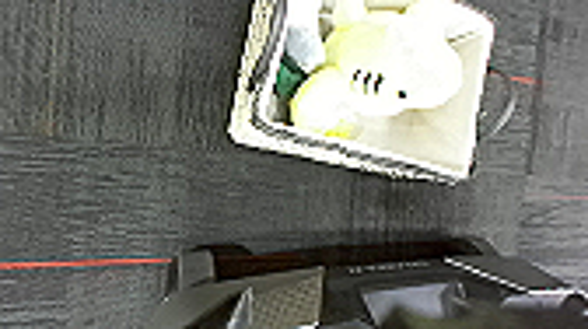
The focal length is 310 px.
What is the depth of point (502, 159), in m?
0.810
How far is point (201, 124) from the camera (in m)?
0.532
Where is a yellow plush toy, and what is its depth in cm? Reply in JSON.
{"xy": [390, 71], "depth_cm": 39.2}
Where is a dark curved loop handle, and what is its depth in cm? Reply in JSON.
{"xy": [278, 15], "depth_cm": 34.0}
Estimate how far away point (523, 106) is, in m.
0.825
